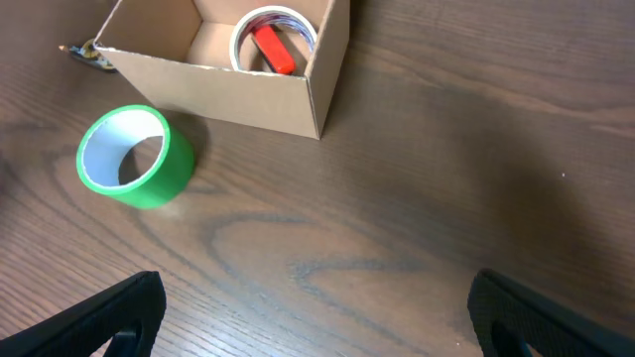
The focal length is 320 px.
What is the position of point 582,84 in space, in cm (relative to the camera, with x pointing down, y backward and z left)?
(-9.2, -31.8, -26.8)

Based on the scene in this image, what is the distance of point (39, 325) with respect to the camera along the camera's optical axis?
0.208 feet

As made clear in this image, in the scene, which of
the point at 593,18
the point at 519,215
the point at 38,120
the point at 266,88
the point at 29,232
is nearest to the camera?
the point at 266,88

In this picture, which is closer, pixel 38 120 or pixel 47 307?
pixel 47 307

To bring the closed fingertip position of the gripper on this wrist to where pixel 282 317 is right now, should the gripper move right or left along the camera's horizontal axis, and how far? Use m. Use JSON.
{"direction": "left", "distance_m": 0.027}

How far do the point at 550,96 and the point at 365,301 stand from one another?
27.0cm

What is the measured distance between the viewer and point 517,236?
27.4cm

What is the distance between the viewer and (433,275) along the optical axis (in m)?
0.270

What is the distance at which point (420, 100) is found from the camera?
12.99 inches

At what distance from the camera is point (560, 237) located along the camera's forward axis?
0.270 m

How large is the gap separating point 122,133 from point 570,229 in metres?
0.424

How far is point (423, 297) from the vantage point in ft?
0.867

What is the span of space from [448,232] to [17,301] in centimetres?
40.0

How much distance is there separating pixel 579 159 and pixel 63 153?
523 mm

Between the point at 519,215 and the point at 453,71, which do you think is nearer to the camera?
the point at 519,215

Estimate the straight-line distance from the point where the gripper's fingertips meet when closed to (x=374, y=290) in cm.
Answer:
19.2

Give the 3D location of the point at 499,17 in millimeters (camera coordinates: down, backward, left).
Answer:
(-180, -358, -208)

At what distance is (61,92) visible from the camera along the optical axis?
0.382 metres

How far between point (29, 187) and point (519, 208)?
488 mm

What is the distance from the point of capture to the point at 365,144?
31.8 cm

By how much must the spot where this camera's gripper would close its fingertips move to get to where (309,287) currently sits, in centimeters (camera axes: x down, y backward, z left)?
(6.0, -18.1, 0.5)

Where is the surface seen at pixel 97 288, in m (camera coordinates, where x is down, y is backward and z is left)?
(0.102, -0.294, 0.200)

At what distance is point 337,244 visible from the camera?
28.6cm

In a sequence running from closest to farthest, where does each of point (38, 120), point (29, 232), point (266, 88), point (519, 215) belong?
point (266, 88) < point (519, 215) < point (29, 232) < point (38, 120)

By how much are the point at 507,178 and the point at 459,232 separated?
7.0 centimetres

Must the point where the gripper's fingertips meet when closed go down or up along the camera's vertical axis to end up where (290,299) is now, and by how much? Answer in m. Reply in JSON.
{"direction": "down", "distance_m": 0.070}

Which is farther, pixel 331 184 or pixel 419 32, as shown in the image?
pixel 419 32
